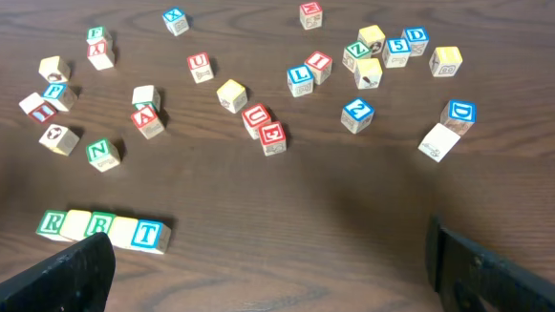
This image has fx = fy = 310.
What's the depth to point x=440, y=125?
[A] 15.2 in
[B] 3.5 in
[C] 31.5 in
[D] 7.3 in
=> [A]
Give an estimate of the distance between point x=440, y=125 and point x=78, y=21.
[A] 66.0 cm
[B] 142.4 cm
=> [A]
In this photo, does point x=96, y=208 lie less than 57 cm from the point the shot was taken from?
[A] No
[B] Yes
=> [B]
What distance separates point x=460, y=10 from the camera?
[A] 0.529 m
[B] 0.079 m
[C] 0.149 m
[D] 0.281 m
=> [A]
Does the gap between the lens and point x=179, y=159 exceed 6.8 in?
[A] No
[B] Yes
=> [B]
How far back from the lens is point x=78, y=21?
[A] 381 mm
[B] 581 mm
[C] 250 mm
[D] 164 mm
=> [B]
